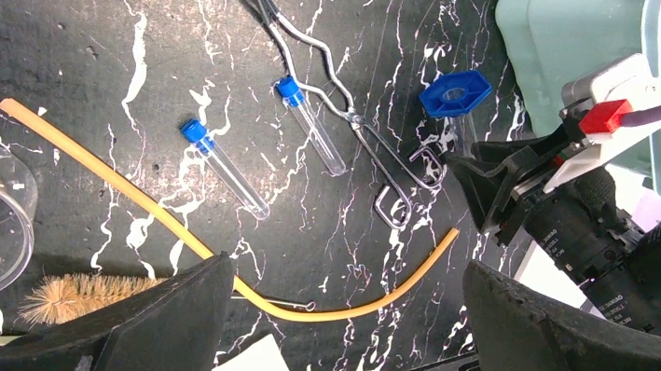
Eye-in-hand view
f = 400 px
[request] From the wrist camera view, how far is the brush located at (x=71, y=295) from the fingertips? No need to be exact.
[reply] 18 cm
